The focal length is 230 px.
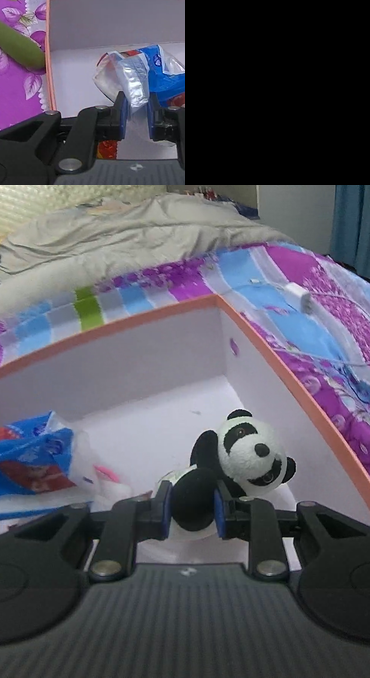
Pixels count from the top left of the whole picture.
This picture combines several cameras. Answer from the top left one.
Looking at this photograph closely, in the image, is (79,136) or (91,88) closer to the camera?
(79,136)

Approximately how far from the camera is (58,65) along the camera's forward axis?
33.9 centimetres

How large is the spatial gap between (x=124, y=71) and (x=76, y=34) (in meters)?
0.19

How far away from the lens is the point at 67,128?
96 millimetres

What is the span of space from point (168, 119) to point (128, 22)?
0.793 feet

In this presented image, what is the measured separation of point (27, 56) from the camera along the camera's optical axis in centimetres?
31.8

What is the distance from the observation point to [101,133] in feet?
0.32

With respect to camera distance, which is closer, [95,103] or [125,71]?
[125,71]

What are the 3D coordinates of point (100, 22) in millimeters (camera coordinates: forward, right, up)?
(304, 10, 97)

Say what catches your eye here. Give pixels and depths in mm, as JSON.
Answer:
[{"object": "crumpled blue-and-white plastic tissue pack", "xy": [159, 78], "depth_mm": 147}]

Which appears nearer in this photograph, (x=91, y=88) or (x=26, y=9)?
(x=91, y=88)

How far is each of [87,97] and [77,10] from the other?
120 millimetres

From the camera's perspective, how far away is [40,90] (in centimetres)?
32.0

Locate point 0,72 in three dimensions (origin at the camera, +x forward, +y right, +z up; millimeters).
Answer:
(322, -139, 25)

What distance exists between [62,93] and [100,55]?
89mm

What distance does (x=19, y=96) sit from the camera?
313 mm

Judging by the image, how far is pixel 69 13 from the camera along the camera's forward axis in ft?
0.92

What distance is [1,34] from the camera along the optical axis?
1.052 feet
